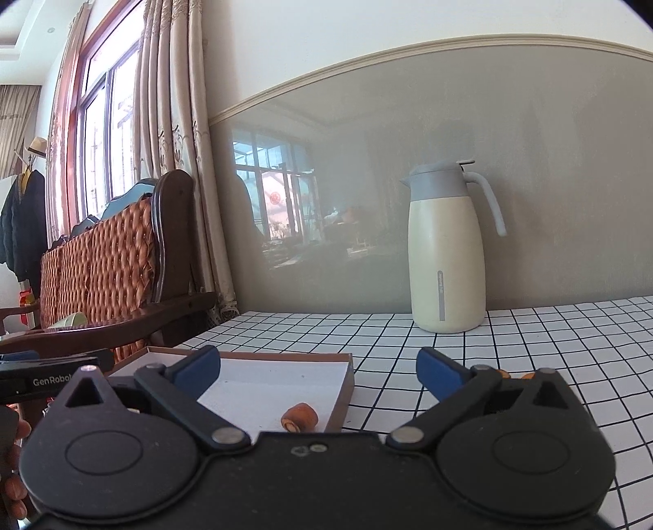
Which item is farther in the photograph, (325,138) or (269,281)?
(269,281)

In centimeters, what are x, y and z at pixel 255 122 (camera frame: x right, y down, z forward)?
(-16.7, -39.9, 70.6)

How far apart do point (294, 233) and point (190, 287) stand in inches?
12.30

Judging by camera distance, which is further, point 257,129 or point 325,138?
point 257,129

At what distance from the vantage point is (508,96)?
0.439 m

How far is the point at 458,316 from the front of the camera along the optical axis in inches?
17.43

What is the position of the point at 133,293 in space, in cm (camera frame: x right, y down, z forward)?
(-48.3, 4.3, 68.6)

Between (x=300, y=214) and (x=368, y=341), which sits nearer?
(x=368, y=341)

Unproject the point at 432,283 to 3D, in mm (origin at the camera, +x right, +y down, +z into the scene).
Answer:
(175, 10, 454)

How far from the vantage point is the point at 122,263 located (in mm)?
735

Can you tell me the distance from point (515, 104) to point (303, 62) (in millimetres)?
506

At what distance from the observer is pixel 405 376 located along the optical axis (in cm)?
35.7

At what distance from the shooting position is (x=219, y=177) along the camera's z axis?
0.788 m

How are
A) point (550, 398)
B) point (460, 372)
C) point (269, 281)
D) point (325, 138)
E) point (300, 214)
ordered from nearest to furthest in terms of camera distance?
point (550, 398) → point (460, 372) → point (325, 138) → point (300, 214) → point (269, 281)

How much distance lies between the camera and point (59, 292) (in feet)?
3.583

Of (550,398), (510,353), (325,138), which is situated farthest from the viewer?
(325,138)

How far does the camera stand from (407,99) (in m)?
0.535

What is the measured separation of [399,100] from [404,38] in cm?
17.2

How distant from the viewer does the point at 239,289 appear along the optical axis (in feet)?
2.695

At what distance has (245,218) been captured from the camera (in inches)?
30.38

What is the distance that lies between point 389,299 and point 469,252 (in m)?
0.237

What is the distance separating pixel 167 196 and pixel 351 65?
54.7 cm

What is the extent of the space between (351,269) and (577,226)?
0.500 meters
